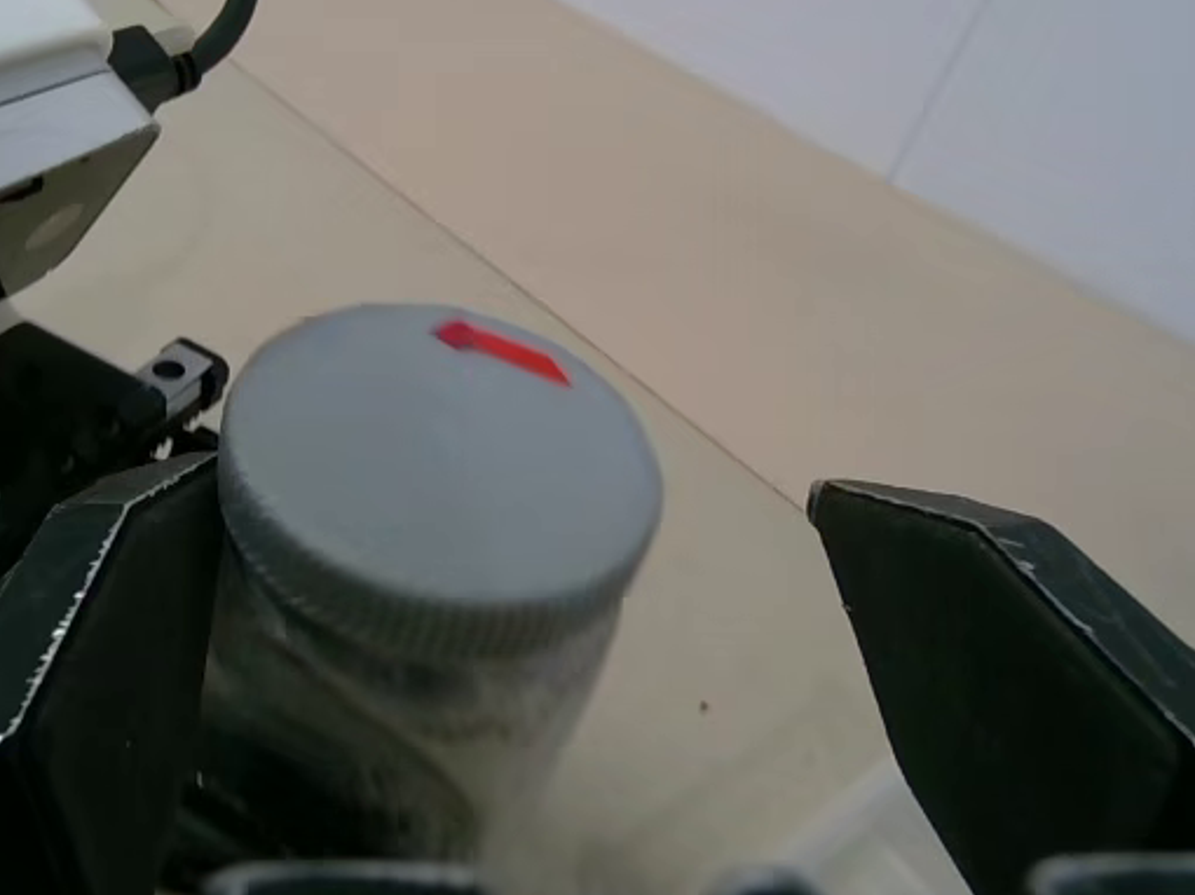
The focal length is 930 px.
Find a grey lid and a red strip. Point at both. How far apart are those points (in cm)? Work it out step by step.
Grey lid: pixel (439, 486), depth ≈ 9.2 cm
Red strip: pixel (455, 333), depth ≈ 11.1 cm
Difference in the image plane ≈ 1.7 cm
Depth difference = 11.1 − 9.2 = 1.9 cm
Distance = √(difference in the image plane² + depth difference²) = √(1.7² + 1.9²) = 2.5 cm
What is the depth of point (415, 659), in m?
0.092
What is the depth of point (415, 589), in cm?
8.5
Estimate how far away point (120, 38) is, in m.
0.140
